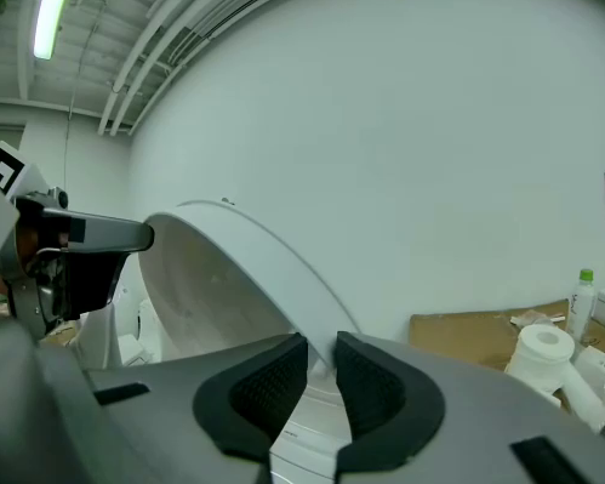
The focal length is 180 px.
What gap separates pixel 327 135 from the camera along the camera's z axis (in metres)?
0.589

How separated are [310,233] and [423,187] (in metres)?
0.398

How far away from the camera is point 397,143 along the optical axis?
0.483m

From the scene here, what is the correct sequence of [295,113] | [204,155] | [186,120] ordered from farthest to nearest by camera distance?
1. [186,120]
2. [204,155]
3. [295,113]

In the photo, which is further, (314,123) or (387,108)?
(314,123)

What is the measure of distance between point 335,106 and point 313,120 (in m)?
0.096

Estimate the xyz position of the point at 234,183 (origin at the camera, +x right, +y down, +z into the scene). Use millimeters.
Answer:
(-321, -272, 819)

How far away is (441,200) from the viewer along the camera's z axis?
435 millimetres

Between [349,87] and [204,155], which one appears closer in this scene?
[349,87]

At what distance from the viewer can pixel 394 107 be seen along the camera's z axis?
0.470m

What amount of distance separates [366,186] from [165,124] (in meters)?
1.802

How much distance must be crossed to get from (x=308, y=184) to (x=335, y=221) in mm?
166

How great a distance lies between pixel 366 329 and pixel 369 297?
0.117 metres

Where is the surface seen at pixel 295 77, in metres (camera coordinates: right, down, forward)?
(-0.046, -0.711, 0.633)

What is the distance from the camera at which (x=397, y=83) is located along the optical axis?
453 mm

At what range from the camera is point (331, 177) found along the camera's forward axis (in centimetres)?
59.5

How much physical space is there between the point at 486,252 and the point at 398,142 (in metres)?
0.429

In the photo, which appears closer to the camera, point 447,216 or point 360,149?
point 447,216

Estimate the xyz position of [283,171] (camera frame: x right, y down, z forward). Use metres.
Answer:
(-0.078, -0.273, 0.687)

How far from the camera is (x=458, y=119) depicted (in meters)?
0.378

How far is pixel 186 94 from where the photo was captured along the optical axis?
1.090 meters

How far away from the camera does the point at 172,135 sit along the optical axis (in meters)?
1.164

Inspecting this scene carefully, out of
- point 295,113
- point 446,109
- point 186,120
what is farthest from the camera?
point 186,120
